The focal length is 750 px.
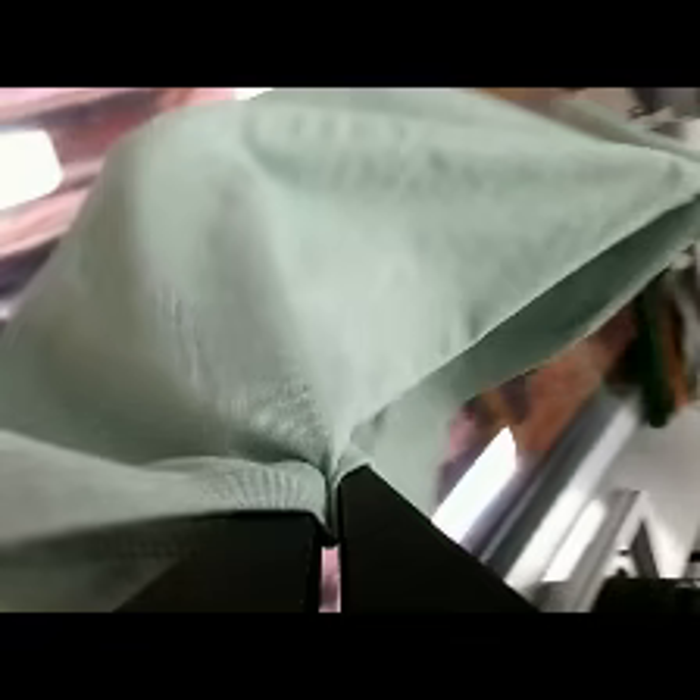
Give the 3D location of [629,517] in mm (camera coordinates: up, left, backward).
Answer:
(-169, -330, -817)

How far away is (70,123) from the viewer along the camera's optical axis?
40.0cm

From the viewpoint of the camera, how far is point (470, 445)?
0.65 meters

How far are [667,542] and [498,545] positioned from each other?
34.0 centimetres

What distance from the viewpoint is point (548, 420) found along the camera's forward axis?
751 mm

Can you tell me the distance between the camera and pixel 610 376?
85.2 cm

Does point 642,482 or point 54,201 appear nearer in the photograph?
point 54,201

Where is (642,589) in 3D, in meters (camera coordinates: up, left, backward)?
(-0.217, -0.302, -0.718)

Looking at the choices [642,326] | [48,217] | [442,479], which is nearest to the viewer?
[48,217]

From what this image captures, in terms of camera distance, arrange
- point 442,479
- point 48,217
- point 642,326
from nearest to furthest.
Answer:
point 48,217, point 442,479, point 642,326

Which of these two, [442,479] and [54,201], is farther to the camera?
[442,479]

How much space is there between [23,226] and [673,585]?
2.126 ft

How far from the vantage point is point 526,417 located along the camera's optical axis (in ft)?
2.37

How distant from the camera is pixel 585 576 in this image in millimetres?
747

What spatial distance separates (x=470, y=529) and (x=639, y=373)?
367mm

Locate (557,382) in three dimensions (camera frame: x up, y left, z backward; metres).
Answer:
(-0.021, -0.237, -0.771)

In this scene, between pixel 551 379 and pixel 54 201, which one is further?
pixel 551 379

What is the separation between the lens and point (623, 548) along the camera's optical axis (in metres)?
0.78

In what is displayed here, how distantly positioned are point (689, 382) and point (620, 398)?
87mm

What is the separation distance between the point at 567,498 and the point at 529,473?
5.8 centimetres

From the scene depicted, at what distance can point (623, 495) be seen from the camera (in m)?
0.84

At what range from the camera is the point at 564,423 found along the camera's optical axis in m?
0.77

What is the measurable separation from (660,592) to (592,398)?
0.21 meters
